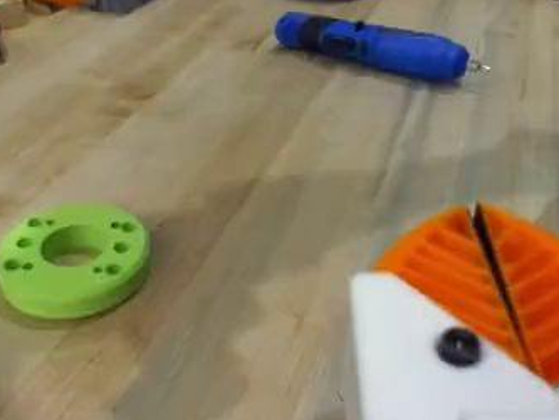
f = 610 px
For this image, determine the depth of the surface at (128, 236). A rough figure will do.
About 390 mm
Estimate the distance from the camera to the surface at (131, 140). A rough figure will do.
About 510 mm
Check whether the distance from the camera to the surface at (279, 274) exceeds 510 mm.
No
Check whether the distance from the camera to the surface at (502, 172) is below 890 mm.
Yes
